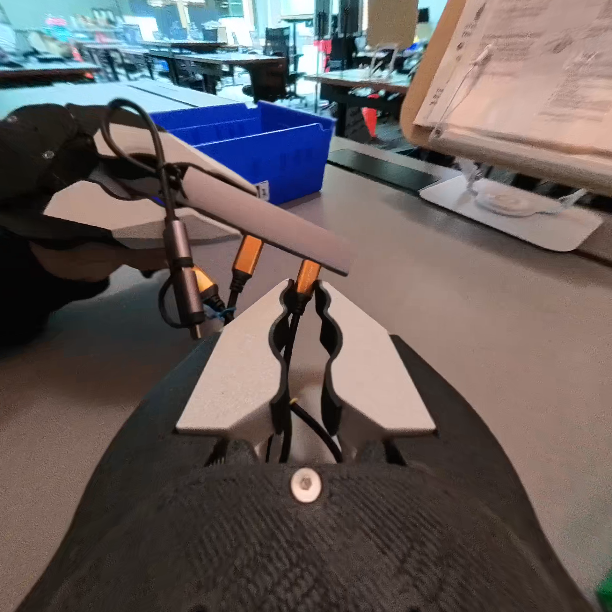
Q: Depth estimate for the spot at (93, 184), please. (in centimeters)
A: 14.0 cm
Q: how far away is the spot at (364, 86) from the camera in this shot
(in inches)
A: 62.7 in
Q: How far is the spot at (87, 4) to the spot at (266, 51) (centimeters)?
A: 371.2 cm
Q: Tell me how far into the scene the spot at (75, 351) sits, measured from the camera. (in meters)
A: 0.216 m
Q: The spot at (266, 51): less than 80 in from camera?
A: Nope
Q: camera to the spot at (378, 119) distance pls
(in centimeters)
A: 394.8 cm
